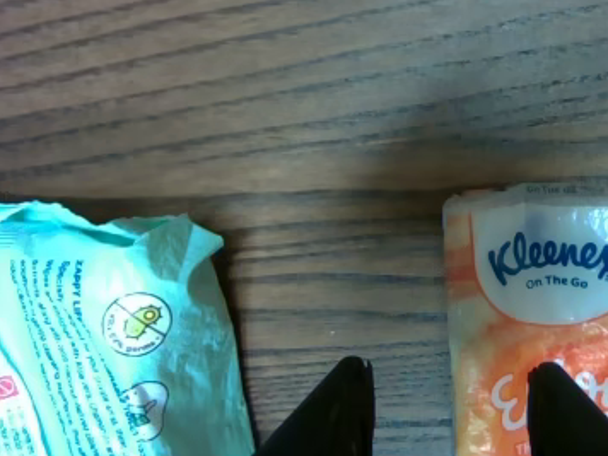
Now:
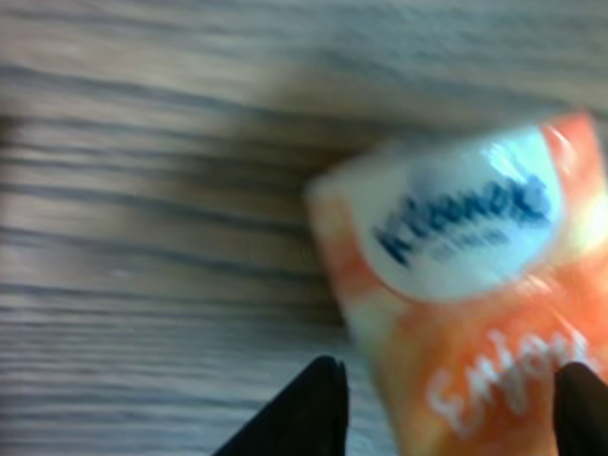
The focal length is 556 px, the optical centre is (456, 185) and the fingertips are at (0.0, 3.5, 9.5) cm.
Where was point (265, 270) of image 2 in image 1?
[434, 315]
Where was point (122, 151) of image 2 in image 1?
[318, 241]
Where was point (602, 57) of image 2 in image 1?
out of view
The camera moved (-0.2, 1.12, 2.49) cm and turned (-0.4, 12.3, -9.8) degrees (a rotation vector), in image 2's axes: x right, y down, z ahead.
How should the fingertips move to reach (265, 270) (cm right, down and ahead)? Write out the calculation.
Match in image 1: (434, 315)
Lens distortion: small
Without the rotation = (434, 315) rotated by (0.4, -12.3, 9.8) degrees = (290, 299)
Disparity in y = 299 - 270 = 29 px
Pixels from centre = 299 - 185 = 114 px
Depth = (focal length × move down - pixels from centre × move ahead) / disparity = (556 × 1.12 - 114 × 2.49) / 29 = (622.72 - 283.86) / 29 = 338.86 / 29 = 11.7 cm
Right of the camera = (x - centre x) × depth / focal length = (265 - 456) × 11.7 / 556 = -4.0 cm
Down from the camera = (y - centre y) × depth / focal length = (270 - 185) × 11.7 / 556 = 1.8 cm
Offset = (right, down, depth) - fingertips = (-4.0, 1.8, 11.7) - (0.0, 3.5, 9.5) = (-4.0, -1.7, 2.2) cm
Between the fingers? no
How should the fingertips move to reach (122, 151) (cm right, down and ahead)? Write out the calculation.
Match in image 1: (318, 241)
Lens distortion: small
Without the rotation = (318, 241) rotated by (0.4, -12.3, 9.8) degrees = (175, 205)
Disparity in y = 205 - 151 = 54 px
Pixels from centre = 205 - 185 = 20 px
Depth = (focal length × move down - pixels from centre × move ahead) / disparity = (556 × 1.12 - 20 × 2.49) / 54 = (622.72 - 49.8) / 54 = 572.92 / 54 = 10.6 cm
Right of the camera = (x - centre x) × depth / focal length = (122 - 456) × 10.6 / 556 = -6.4 cm
Down from the camera = (y - centre y) × depth / focal length = (151 - 185) × 10.6 / 556 = -0.6 cm
Offset = (right, down, depth) - fingertips = (-6.4, -0.6, 10.6) - (0.0, 3.5, 9.5) = (-6.4, -4.1, 1.1) cm
Between the fingers? no
